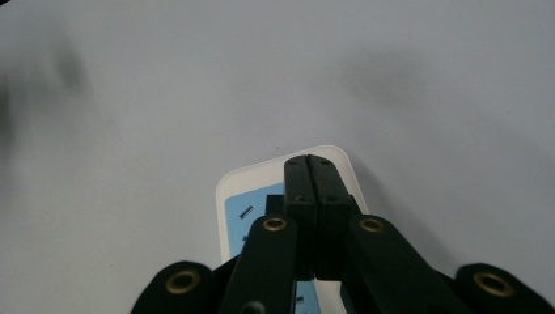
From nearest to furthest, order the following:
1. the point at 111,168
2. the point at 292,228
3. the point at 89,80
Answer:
1. the point at 292,228
2. the point at 111,168
3. the point at 89,80

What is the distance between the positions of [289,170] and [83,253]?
165mm

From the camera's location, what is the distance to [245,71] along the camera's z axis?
22.0 cm

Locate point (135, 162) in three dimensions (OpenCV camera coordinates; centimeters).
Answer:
(-10.2, 0.4, 20.5)

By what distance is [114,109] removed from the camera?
0.774ft

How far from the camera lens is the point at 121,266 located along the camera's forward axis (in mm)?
171

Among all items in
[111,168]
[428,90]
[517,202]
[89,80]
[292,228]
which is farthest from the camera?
[89,80]

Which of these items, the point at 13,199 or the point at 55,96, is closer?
the point at 13,199

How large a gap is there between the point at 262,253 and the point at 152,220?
0.142 metres

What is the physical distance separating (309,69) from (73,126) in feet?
0.659

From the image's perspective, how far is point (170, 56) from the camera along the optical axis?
249 millimetres

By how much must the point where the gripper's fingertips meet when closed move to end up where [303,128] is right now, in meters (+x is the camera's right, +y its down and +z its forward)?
(0.008, -0.027, 0.073)

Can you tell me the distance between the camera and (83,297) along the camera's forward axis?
0.551ft

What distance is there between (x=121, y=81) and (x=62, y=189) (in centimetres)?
10.1

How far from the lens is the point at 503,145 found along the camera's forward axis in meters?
0.152

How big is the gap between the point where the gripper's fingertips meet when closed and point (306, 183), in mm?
25

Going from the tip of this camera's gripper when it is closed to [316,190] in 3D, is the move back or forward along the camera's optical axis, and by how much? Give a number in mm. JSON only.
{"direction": "back", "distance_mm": 28}

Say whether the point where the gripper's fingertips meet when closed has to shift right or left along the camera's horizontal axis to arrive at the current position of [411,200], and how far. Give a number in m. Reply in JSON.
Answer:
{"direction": "right", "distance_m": 0.063}

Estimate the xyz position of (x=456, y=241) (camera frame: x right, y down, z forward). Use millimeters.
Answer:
(88, 41, 138)

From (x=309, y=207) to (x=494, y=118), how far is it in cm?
14.6

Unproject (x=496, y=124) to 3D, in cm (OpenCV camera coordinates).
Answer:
(12.4, -1.9, 15.8)

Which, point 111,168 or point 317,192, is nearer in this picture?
point 317,192

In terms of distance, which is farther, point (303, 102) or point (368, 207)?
point (303, 102)

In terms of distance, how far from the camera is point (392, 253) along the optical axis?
0.062 m

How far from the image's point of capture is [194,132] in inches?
8.07

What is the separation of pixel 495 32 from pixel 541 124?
0.233ft

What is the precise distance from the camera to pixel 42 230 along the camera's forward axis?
197 mm
